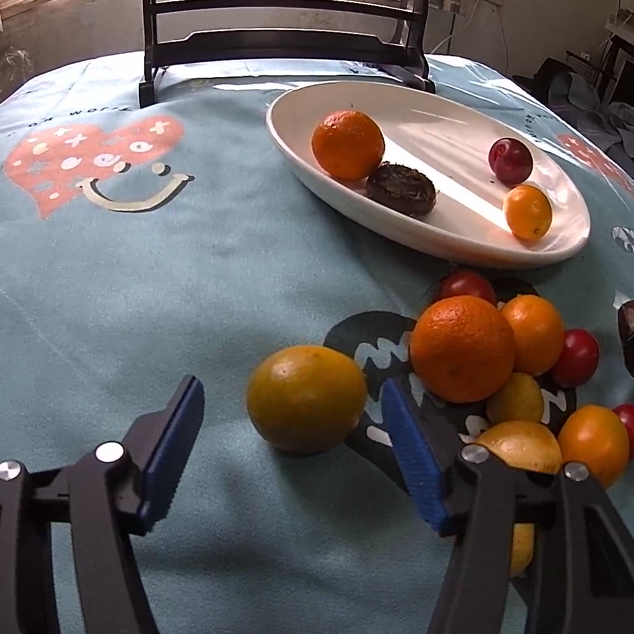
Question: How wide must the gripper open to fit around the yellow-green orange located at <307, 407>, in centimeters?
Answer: Probably around 3.9 centimeters.

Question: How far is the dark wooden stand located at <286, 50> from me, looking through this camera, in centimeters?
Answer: The camera is 39.0 centimeters from the dark wooden stand located at <286, 50>.

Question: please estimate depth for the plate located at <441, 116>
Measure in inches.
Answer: That's 12.8 inches.

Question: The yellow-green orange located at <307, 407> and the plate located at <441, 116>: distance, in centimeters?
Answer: I'd say 33.6 centimeters.

